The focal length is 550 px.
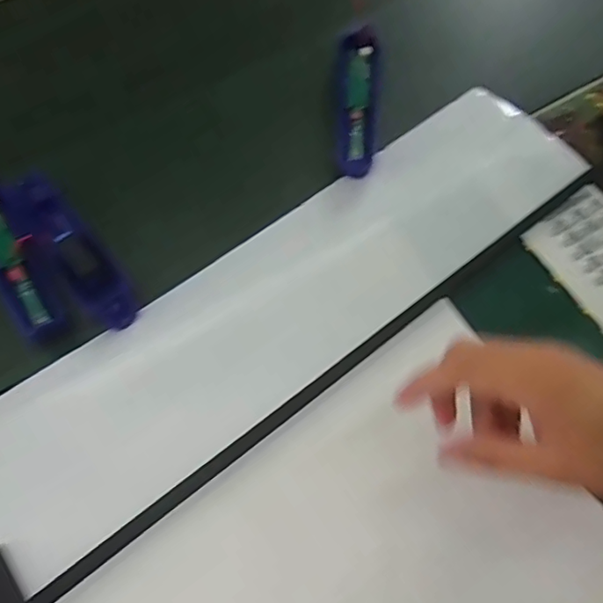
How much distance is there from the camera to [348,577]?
397 mm

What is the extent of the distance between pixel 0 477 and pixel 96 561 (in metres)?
0.08

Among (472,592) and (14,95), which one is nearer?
(472,592)

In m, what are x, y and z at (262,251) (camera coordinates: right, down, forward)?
(-0.032, -0.040, 0.447)

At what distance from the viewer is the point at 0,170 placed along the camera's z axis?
518 mm

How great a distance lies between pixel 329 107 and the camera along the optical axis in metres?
0.49

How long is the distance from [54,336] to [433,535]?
1.042 ft

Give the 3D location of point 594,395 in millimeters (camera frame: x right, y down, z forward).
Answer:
(145, 47, 271)

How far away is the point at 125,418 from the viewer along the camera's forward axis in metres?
0.41

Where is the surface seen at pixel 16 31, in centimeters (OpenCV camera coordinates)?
(-26.4, -25.0, 51.4)

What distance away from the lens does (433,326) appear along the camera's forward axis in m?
0.42

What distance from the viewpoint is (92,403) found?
40.8cm

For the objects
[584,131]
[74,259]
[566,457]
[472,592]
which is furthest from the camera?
[584,131]

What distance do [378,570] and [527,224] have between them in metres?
0.29

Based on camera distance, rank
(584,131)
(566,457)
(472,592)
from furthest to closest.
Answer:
(584,131)
(472,592)
(566,457)

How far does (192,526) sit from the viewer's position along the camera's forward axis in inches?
15.86

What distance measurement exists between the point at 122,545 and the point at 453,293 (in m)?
0.30

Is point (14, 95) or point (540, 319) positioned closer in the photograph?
point (540, 319)

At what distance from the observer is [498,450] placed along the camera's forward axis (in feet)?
0.96

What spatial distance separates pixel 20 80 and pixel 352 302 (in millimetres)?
371

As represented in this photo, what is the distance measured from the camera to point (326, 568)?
0.40m

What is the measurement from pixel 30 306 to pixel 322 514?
0.27 metres

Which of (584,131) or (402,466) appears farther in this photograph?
(584,131)
